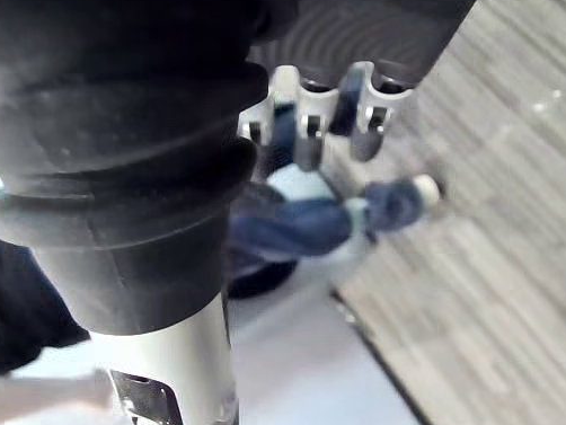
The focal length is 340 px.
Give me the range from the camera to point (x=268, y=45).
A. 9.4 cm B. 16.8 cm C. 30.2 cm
A.

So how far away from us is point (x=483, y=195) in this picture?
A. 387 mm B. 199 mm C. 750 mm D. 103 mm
C.

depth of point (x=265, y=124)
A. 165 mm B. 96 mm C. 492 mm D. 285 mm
A.

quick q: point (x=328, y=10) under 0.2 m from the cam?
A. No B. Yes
B.

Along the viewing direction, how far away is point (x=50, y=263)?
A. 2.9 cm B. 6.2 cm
B.

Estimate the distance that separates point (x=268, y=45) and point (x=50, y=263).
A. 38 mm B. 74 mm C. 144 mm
B.

